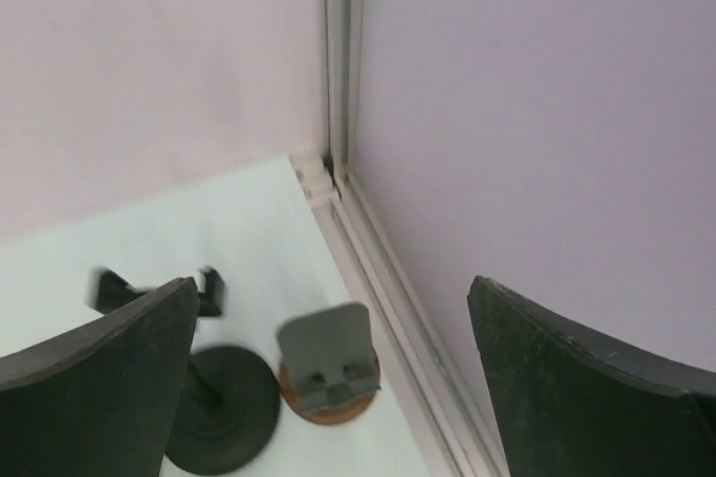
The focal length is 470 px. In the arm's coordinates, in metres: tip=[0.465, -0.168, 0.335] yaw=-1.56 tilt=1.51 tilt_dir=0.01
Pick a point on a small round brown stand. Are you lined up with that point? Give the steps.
Small round brown stand: pixel (321, 417)
Spot straight below the gripper: (344, 462)
Error right in the image ≈ -0.020 m
Error up in the image ≈ 0.035 m
Image right, in the arm's axes = (cos(yaw), sin(yaw)) = (cos(-1.56), sin(-1.56)) = (0.011, -1.000)
Image up, in the arm's axes = (-sin(yaw), cos(yaw)) = (1.000, 0.011)
Move = error right * image right + error up * image up = -0.020 * (0.011, -1.000) + 0.035 * (1.000, 0.011) = (0.035, 0.020) m
Target = tip + move = (0.465, -0.168) + (0.035, 0.020) = (0.500, -0.148) m
Length of the move = sqrt(0.035^2 + 0.020^2) = 0.040 m
Lined up (within 0.02 m)? 0.040 >= 0.02, so no
